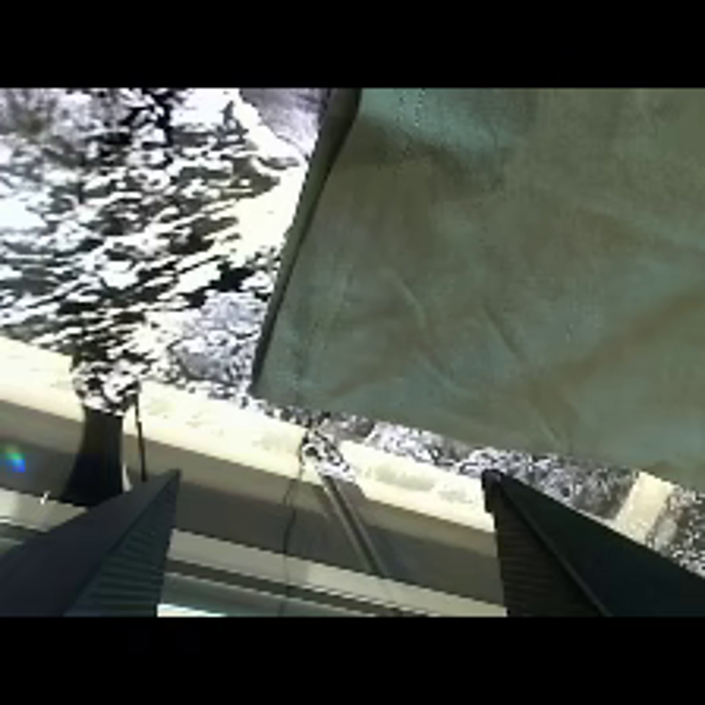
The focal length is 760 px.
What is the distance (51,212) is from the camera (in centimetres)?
23.3

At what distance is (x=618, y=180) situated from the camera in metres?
0.257

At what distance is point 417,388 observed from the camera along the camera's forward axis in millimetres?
264

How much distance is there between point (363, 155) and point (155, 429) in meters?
0.115

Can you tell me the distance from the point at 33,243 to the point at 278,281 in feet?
0.252

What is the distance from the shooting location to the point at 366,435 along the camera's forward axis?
278mm

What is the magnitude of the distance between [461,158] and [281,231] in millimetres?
62

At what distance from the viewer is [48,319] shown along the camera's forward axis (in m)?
0.242

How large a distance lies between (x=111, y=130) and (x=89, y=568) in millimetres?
161

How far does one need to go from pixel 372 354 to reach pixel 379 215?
0.153 feet

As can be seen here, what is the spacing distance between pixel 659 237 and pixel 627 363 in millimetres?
47

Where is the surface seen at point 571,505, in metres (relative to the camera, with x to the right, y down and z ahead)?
(0.098, 0.057, 0.306)

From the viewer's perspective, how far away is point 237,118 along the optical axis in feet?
0.763

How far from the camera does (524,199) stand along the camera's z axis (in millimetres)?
251

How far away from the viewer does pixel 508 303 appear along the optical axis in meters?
0.262

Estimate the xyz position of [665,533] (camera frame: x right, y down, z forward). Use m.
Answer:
(0.142, 0.071, 0.320)

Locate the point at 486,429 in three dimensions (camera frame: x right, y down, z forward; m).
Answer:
(0.058, 0.024, 0.278)

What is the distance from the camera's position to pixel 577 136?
0.249 metres
